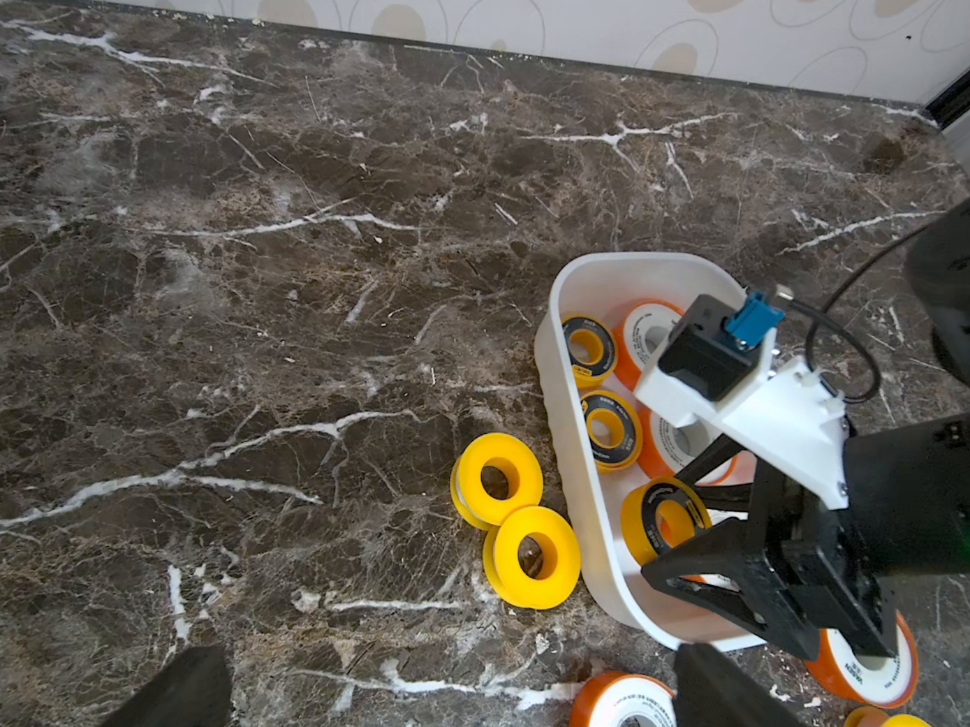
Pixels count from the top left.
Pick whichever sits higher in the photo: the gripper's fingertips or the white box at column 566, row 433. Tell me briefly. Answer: In the photo, the white box at column 566, row 433 appears higher than the gripper's fingertips.
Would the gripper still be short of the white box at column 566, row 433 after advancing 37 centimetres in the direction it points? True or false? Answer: False.
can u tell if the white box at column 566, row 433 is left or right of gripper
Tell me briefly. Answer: My answer: right.
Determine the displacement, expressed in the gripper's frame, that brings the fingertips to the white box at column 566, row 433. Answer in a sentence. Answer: Go 7.9 centimetres right, 7.2 centimetres down and 20.8 centimetres forward.
